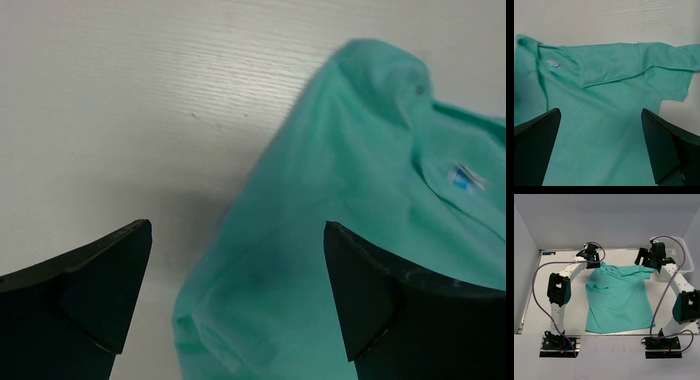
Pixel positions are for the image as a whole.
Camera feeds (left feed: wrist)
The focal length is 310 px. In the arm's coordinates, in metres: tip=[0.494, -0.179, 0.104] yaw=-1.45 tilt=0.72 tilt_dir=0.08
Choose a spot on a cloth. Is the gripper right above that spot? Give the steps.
Cloth: pixel (340, 205)
Spot straight below the gripper: (236, 198)
Gap right in the picture ≈ 0.075 m
Gap up in the picture ≈ -0.005 m
Picture right, in the arm's axes = (cos(yaw), sin(yaw)) = (cos(-1.45), sin(-1.45)) = (0.121, -0.993)
Picture up, in the arm's axes = (-sin(yaw), cos(yaw)) = (0.993, 0.121)
Move = gap right × picture right + gap up × picture up = 0.075 × (0.121, -0.993) + (-0.005) × (0.993, 0.121) = (0.004, -0.075) m
Goal = tip + move = (0.494, -0.179) + (0.004, -0.075) = (0.498, -0.254) m
Length of the move = √(0.004² + (-0.075)²) = 0.075 m
Lined up (within 0.02 m)? 0.075 ≥ 0.02, so no
